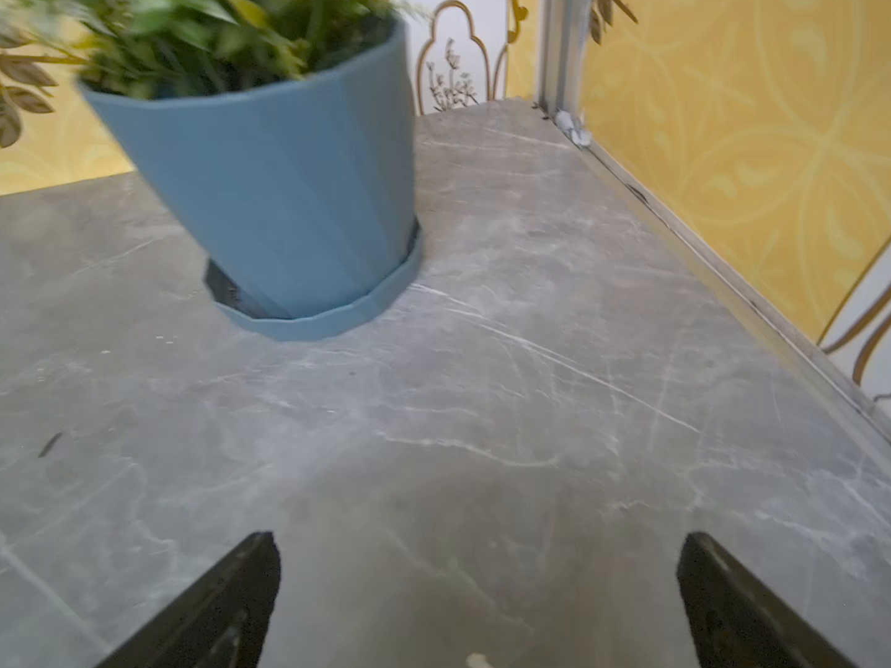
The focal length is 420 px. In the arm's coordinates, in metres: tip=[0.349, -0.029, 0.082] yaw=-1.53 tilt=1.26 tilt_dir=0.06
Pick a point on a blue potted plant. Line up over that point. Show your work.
Blue potted plant: pixel (279, 188)
Going straight down, the gripper lands at: (483, 636)
Error right in the picture ≈ -0.078 m
Error up in the picture ≈ 0.123 m
Picture right, in the arm's axes = (cos(yaw), sin(yaw)) = (cos(-1.53), sin(-1.53)) = (0.041, -0.999)
Picture up, in the arm's axes = (-sin(yaw), cos(yaw)) = (0.999, 0.041)
Move = error right * picture right + error up * picture up = -0.078 * (0.041, -0.999) + 0.123 * (0.999, 0.041) = (0.120, 0.083) m
Goal = tip + move = (0.349, -0.029) + (0.120, 0.083) = (0.469, 0.054) m
Distance to move = sqrt(0.120^2 + 0.083^2) = 0.146 m
Lined up before moving (within 0.02 m)? 0.146 >= 0.02, so no
